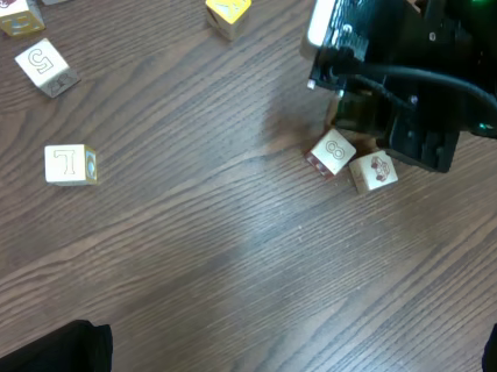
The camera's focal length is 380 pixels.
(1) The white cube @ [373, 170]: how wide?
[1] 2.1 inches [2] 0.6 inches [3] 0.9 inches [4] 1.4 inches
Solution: 4
